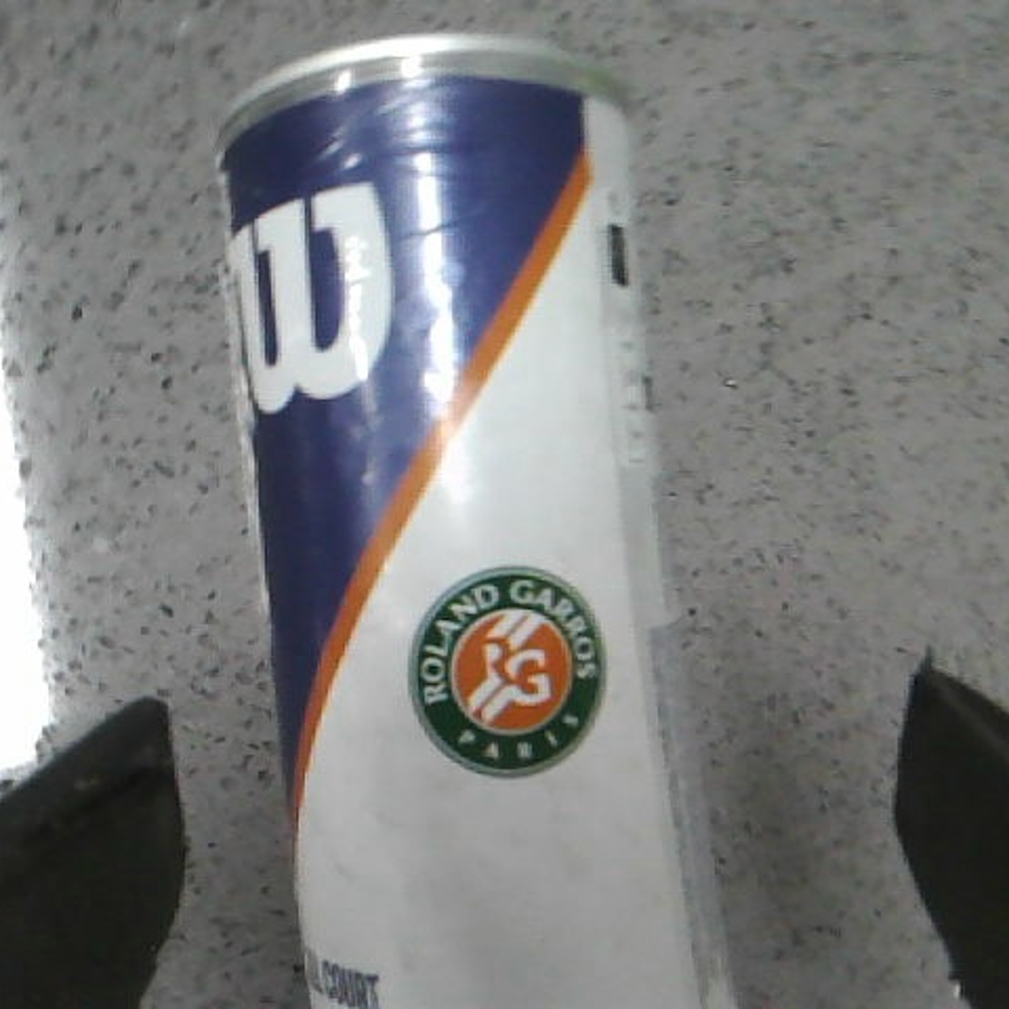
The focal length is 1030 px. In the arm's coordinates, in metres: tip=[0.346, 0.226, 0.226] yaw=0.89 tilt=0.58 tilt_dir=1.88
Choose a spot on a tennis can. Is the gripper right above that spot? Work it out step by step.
Tennis can: pixel (501, 841)
Where the gripper would land: (464, 731)
Offset right in the picture ≈ 0.005 m
Offset up in the picture ≈ -0.015 m
Picture right, in the arm's axes = (cos(yaw), sin(yaw)) = (cos(0.89), sin(0.89)) = (0.629, 0.777)
Picture up, in the arm's axes = (-sin(yaw), cos(yaw)) = (-0.777, 0.629)
Move = offset right · picture right + offset up · picture up = 0.005 · (0.629, 0.777) + (-0.015) · (-0.777, 0.629) = (0.015, -0.006) m
Goal = tip + move = (0.346, 0.226) + (0.015, -0.006) = (0.361, 0.220) m
Length of the move = √(0.015² + (-0.006)²) = 0.016 m
Lined up (within 0.02 m)? 0.016 < 0.02, so yes
